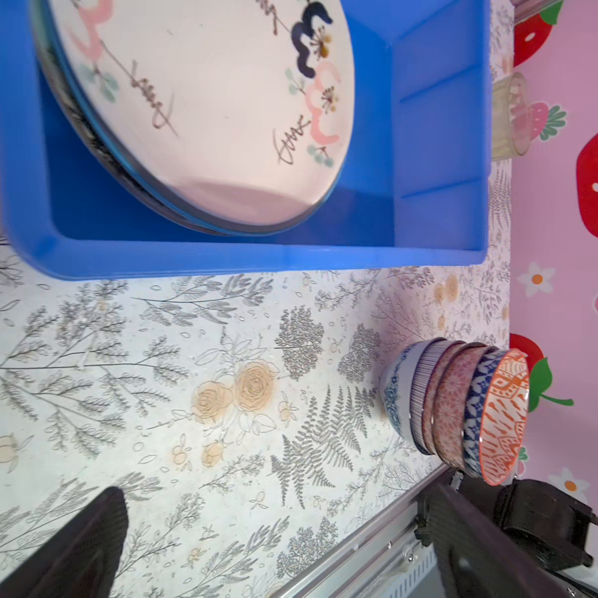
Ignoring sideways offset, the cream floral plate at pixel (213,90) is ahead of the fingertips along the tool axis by 18.3 centimetres.
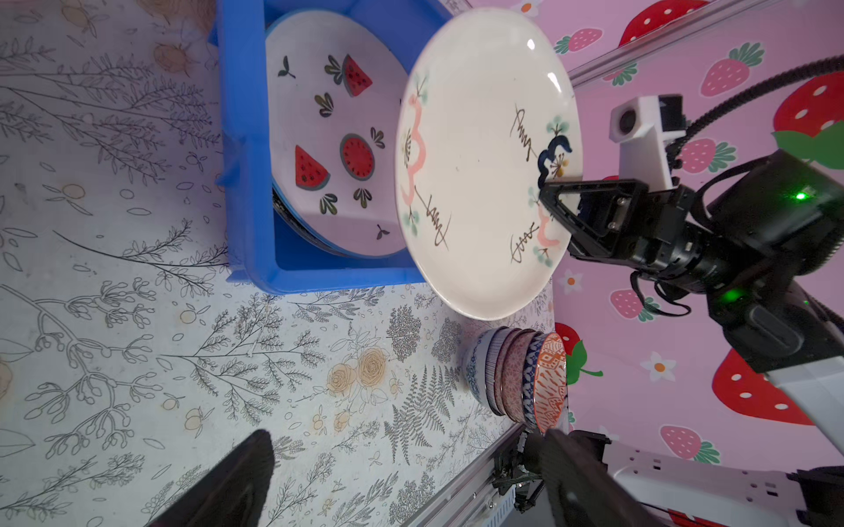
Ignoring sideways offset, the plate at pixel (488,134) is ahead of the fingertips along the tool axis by 17.8 centimetres.
